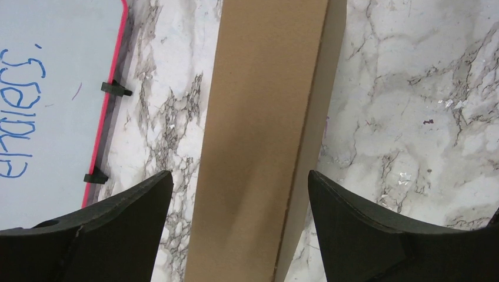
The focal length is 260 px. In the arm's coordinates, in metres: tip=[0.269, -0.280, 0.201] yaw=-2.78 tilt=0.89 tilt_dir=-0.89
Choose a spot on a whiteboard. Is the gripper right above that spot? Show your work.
Whiteboard: pixel (61, 34)
Going straight down, the gripper lands at: (241, 175)
Gap right in the image ≈ -0.299 m
Gap up in the image ≈ 0.156 m
Image right, in the arm's axes = (cos(yaw), sin(yaw)) = (cos(-2.78), sin(-2.78)) = (-0.935, -0.354)
Image up, in the arm's axes = (-sin(yaw), cos(yaw)) = (0.354, -0.935)
Move = gap right × image right + gap up × image up = -0.299 × (-0.935, -0.354) + 0.156 × (0.354, -0.935) = (0.335, -0.040) m
Target = tip + move = (0.269, -0.280) + (0.335, -0.040) = (0.604, -0.320) m
Distance to move = √(0.335² + (-0.040)²) = 0.337 m
Lined up (within 0.02 m)? 0.337 ≥ 0.02, so no
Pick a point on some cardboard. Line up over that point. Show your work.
Cardboard: pixel (281, 36)
Going straight down, the gripper lands at: (241, 175)
Gap right in the image ≈ 0.025 m
Gap up in the image ≈ 0.077 m
Image right, in the arm's axes = (cos(yaw), sin(yaw)) = (cos(-2.78), sin(-2.78)) = (-0.935, -0.354)
Image up, in the arm's axes = (-sin(yaw), cos(yaw)) = (0.354, -0.935)
Move = gap right × image right + gap up × image up = 0.025 × (-0.935, -0.354) + 0.077 × (0.354, -0.935) = (0.004, -0.081) m
Target = tip + move = (0.269, -0.280) + (0.004, -0.081) = (0.273, -0.361) m
Distance to move = √(0.004² + (-0.081)²) = 0.081 m
Lined up before the move (within 0.02 m)? 0.081 ≥ 0.02, so no
